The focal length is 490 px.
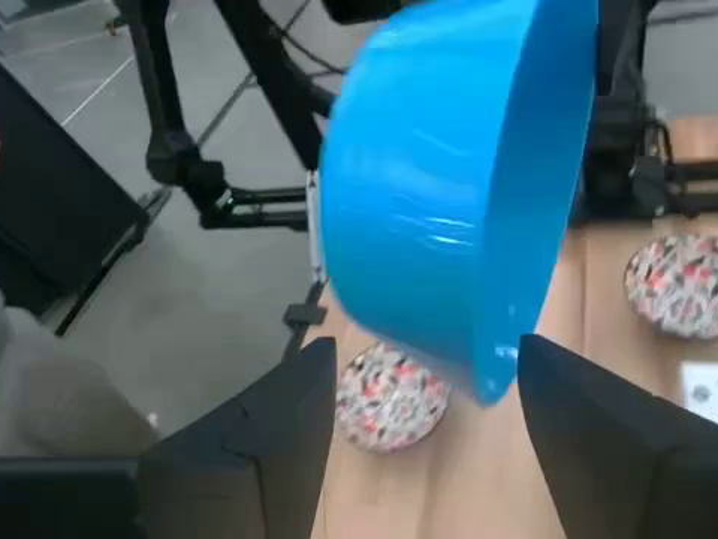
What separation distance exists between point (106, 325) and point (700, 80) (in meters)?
2.700

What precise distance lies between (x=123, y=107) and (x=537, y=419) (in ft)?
13.955

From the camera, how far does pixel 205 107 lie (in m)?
3.261

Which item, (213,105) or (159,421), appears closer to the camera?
(159,421)

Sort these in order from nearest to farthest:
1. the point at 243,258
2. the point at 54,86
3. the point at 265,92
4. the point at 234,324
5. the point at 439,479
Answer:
1. the point at 439,479
2. the point at 265,92
3. the point at 234,324
4. the point at 243,258
5. the point at 54,86

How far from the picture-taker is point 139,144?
322.9 centimetres

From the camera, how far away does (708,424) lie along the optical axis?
0.063 m

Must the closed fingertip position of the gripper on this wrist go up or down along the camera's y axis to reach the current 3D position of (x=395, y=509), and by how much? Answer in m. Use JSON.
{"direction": "down", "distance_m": 0.210}

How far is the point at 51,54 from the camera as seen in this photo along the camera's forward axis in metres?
4.624

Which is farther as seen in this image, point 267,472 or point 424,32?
point 424,32

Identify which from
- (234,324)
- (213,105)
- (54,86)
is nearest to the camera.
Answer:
(234,324)

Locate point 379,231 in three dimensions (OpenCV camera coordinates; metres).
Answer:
(0.004, -0.008, 0.097)

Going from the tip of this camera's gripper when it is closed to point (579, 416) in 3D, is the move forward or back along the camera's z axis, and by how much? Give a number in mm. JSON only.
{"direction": "back", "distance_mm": 32}

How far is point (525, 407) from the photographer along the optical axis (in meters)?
0.098

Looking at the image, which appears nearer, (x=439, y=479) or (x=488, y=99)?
(x=488, y=99)

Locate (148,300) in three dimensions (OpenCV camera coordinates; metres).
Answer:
(-0.942, 0.138, 2.228)

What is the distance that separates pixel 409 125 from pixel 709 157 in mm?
662

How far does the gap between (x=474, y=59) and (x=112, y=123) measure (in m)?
4.090

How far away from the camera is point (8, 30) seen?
464.2cm

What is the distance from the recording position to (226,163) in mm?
2691

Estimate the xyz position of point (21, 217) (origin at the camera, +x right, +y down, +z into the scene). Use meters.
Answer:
(-1.395, -0.215, 2.071)

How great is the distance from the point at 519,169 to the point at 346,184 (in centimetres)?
8.6

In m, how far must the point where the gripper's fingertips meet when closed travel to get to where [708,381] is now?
0.298

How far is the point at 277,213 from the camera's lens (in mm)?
809

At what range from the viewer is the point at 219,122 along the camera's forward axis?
3.017 meters

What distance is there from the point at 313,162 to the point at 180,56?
401.7 centimetres

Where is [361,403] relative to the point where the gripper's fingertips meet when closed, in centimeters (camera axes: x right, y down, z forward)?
(-1.3, 12.3, 40.6)
